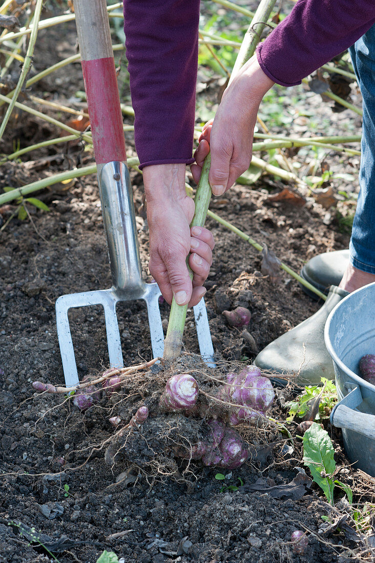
Input: 30 mm of clearance, enough for the purple tuber at (248,393)?
A) No
B) Yes
Output: A)
Input: What's the minimum gripper opening that fits around the steel fork head?
A) 215 mm
B) 793 mm
C) 1523 mm
D) 413 mm
Output: A)
Input: the rubber boot at (303,347) how wide
A) 152 mm
B) 92 mm
C) 253 mm
Output: B)
Input: The purple knit cuff at (167,162) is how far from the camera?
A) 867 mm
B) 209 mm
C) 1769 mm
D) 425 mm
Output: A)
Input: What depth does the camera see the purple tuber at (248,393) at?
A) 1570 mm
B) 822 mm
C) 5716 mm
D) 2995 mm
Output: B)
Input: Say how far the purple tuber at (248,393) is from the steel fork head at (122,280).
A) 296 mm
B) 423 mm
C) 603 mm
Output: A)
